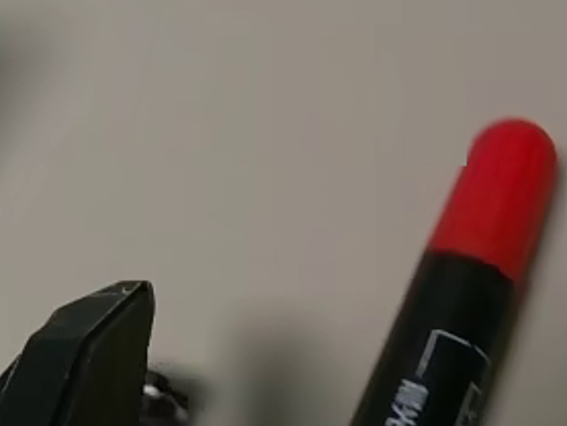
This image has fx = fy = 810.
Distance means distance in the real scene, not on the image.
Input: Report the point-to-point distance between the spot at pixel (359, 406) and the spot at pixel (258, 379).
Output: 1.0 inches
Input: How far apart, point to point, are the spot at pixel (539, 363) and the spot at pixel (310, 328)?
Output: 1.6 inches
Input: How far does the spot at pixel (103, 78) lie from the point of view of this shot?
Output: 7.7 inches
